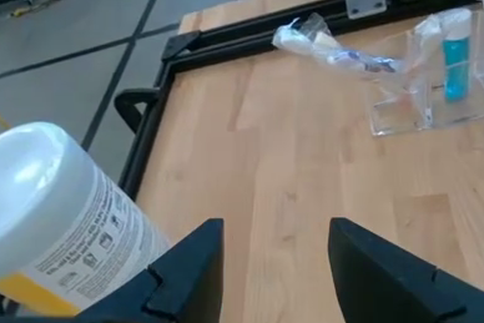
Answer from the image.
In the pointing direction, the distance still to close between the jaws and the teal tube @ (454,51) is 11 in.
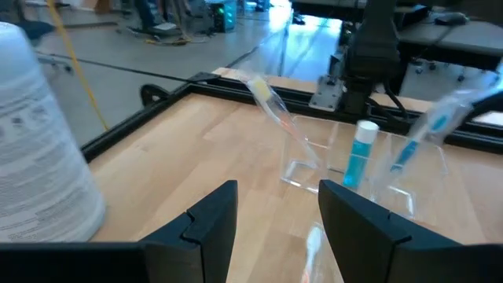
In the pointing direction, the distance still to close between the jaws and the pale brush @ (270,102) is 7 in.
